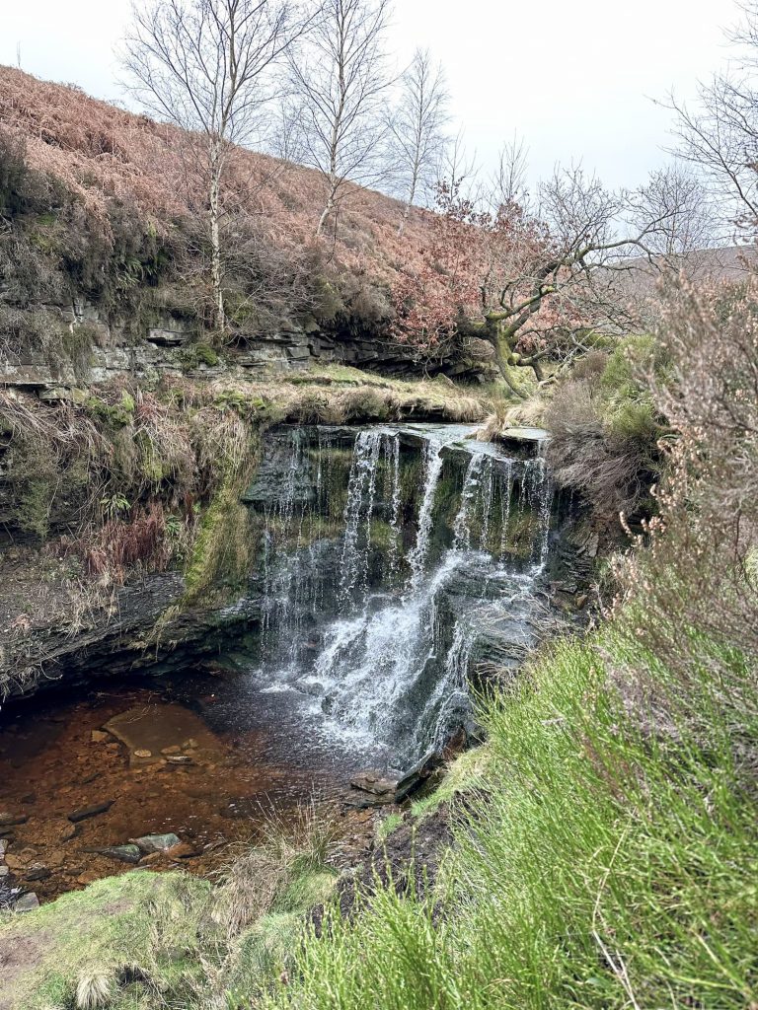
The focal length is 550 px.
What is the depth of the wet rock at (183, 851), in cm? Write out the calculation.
Endpoints: (167, 856), (195, 847)
Real span ≈ 25.8 cm
Apparent span = sqrt((195 - 167)^2 + (856 - 847)^2) = 29 px
Distance from the camera = focal length * real span / apparent span = 550 * 25.8 / 29 = 489.3 cm
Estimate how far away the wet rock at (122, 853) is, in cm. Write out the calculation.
Endpoints: (101, 848), (141, 858)
Real span ≈ 35.0 cm
Apparent span = sqrt((141 - 101)^2 + (858 - 848)^2) = 41 px
Distance from the camera = focal length * real span / apparent span = 550 * 35.0 / 41 = 469.5 cm
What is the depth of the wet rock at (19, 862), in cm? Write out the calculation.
Endpoints: (5, 863), (38, 863)
Real span ≈ 26.8 cm
Apparent span = 38 - 5 = 33 px
Distance from the camera = focal length * real span / apparent span = 550 * 26.8 / 33 = 446.7 cm
